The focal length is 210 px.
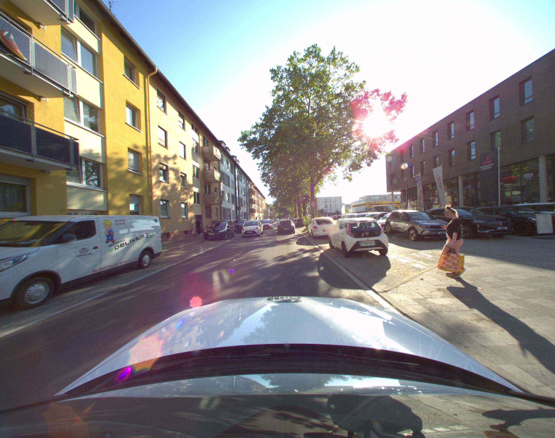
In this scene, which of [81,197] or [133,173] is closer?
[81,197]

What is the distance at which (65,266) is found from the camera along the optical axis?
4759mm

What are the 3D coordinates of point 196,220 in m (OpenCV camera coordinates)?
(-9.60, 0.32, 23.51)

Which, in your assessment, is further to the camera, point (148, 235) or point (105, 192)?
point (105, 192)

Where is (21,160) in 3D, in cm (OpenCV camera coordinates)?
(-819, -177, 655)

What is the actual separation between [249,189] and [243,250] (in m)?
47.0

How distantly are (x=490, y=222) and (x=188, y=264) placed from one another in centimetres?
1413

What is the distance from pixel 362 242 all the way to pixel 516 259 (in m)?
4.25

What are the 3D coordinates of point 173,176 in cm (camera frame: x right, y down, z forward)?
(-924, -348, 1783)

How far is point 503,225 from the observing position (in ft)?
33.6

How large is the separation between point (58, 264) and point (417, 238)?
530 inches

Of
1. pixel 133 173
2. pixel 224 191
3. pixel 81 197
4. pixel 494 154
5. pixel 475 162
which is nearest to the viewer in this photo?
pixel 81 197

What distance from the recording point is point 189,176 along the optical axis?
817 inches

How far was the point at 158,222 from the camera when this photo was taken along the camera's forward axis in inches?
331

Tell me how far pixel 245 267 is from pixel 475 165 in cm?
2721

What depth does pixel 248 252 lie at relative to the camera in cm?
1021

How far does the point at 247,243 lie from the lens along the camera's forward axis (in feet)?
47.0

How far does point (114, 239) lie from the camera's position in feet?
20.2

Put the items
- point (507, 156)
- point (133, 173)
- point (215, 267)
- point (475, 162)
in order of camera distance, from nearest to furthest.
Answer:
point (215, 267) → point (133, 173) → point (507, 156) → point (475, 162)

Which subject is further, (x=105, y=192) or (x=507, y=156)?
(x=507, y=156)

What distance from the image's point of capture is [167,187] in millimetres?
16889

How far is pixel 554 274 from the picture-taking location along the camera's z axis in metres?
4.59

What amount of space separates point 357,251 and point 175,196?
16.0 metres
